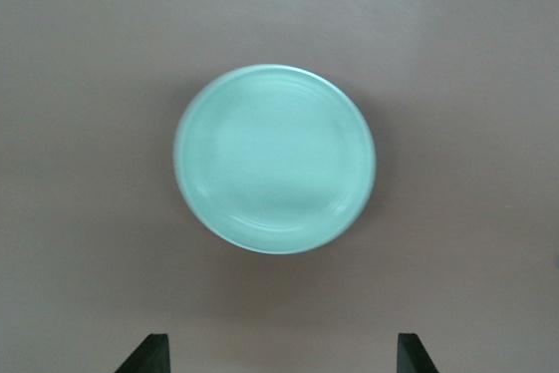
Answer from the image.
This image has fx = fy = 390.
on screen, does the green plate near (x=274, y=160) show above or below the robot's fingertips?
above
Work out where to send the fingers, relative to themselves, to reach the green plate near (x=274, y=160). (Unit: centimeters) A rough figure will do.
left: 3 / up: 8 / forward: 25
